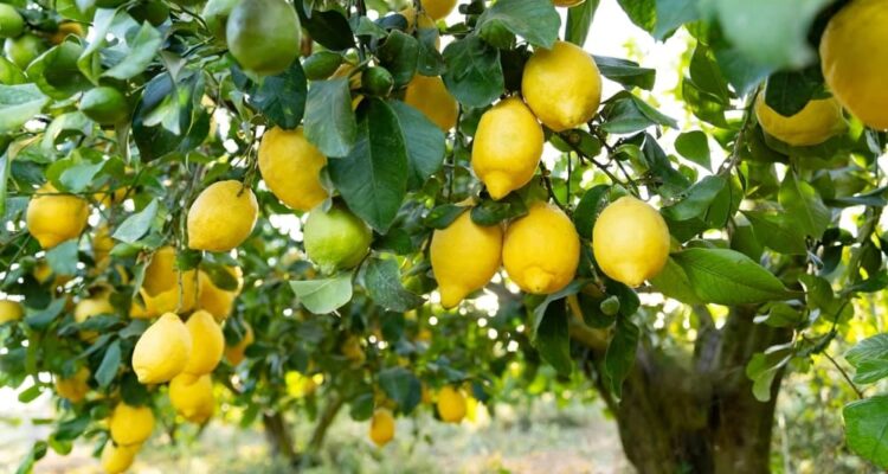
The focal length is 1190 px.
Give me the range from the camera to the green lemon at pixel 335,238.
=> approximately 102 cm
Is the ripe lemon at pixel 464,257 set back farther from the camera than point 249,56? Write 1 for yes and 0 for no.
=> 1
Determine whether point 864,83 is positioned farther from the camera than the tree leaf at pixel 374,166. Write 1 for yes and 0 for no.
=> 0
